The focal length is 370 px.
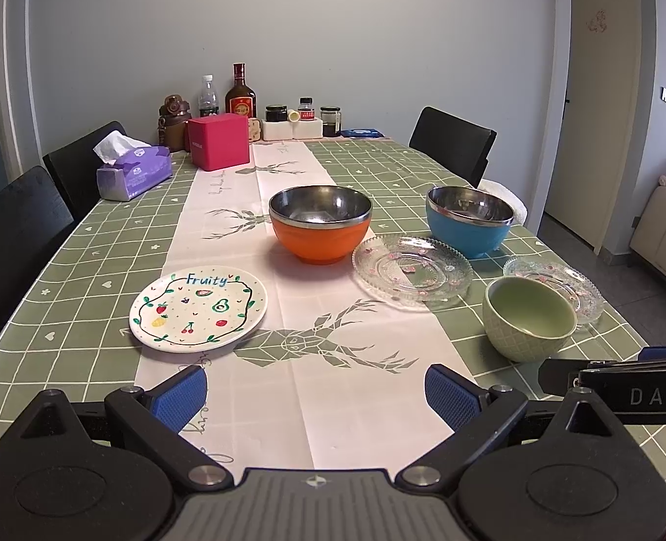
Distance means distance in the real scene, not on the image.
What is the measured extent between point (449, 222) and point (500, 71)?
1.16m

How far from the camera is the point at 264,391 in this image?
10.95 inches

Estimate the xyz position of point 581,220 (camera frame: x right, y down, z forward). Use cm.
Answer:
(185.1, -38.6, 224.6)

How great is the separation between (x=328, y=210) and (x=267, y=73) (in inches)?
31.96

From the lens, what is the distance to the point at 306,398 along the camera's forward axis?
0.27 meters

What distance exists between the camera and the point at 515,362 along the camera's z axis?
0.31 m

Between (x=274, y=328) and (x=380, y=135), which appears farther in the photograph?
(x=380, y=135)

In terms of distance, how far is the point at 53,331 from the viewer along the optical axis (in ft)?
1.02

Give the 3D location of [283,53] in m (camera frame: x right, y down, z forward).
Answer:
(-0.150, -0.699, 1.014)

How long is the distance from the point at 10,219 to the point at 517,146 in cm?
168.2

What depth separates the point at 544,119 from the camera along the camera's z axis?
1.31m

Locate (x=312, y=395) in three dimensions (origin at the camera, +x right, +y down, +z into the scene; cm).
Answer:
(-1.6, 9.9, 27.7)

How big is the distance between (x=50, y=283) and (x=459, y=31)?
4.644 feet

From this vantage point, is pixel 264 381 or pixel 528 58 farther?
pixel 528 58

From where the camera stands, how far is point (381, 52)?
1076 millimetres

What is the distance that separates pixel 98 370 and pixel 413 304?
1.068ft

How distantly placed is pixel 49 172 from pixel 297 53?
0.82 meters

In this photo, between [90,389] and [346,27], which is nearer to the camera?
[90,389]

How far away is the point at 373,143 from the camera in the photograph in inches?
41.38

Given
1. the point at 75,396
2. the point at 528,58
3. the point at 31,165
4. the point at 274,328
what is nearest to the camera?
the point at 75,396

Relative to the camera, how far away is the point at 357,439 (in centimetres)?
24.3

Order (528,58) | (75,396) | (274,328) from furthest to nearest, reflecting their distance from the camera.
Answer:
(528,58) > (274,328) > (75,396)

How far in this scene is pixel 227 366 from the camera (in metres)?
0.30
